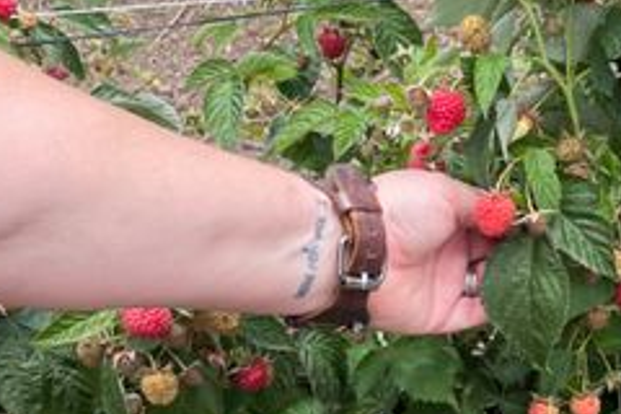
the wristwatch observed depth:
868 mm
pixel [81, 169] observed depth:
773 mm
pixel [549, 200] observed depth:
868 mm
pixel [203, 252] observed depth:
822 mm
pixel [40, 283] observed depth:
786 mm
